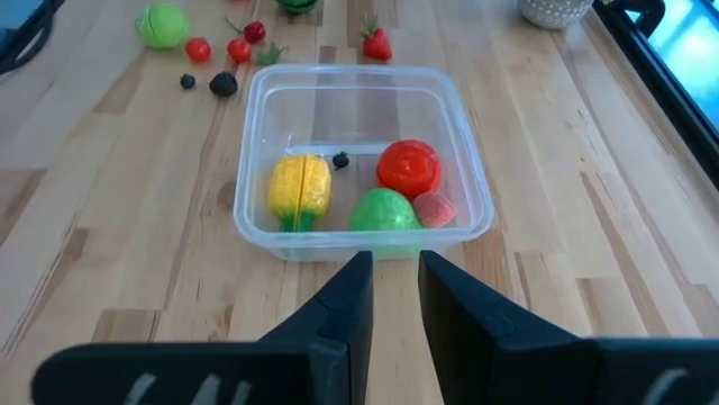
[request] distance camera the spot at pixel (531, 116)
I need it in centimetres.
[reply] Relative to the camera, the spot at pixel (531, 116) sits at a depth of 39.2 cm.
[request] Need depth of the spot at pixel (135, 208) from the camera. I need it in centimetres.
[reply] Looking through the camera, the spot at pixel (135, 208) is about 28.1 cm away.
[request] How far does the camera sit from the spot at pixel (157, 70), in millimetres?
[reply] In camera coordinates, the spot at pixel (157, 70) has a depth of 369 mm.
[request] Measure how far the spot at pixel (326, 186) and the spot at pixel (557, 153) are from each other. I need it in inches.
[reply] The segment joining the spot at pixel (326, 186) and the spot at pixel (557, 153) has a length of 9.6 in.
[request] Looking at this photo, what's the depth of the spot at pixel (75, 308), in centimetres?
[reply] The distance between the lens and the spot at pixel (75, 308) is 23.8 cm.
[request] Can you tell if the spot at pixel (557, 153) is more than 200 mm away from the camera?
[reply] Yes
